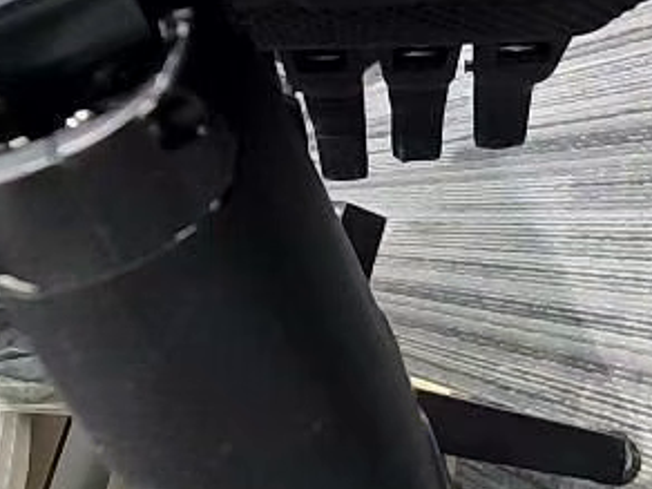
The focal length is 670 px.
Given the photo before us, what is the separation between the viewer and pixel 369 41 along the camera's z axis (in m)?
0.07

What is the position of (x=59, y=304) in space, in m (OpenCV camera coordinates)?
(-0.023, 0.005, 0.060)

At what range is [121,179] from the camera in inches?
2.10

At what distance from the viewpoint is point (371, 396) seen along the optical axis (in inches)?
3.00

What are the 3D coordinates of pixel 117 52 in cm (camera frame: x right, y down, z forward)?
(-1.7, -1.5, 5.4)

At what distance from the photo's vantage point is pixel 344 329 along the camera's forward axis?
0.237 ft

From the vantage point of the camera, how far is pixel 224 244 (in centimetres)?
6.0

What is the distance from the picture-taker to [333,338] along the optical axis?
7.1cm

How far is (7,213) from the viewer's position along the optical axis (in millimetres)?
54

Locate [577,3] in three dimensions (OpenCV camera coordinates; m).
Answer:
(0.024, -0.023, 0.063)

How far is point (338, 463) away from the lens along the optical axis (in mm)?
75

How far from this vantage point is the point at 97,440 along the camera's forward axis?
0.240 ft

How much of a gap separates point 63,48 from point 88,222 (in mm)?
14
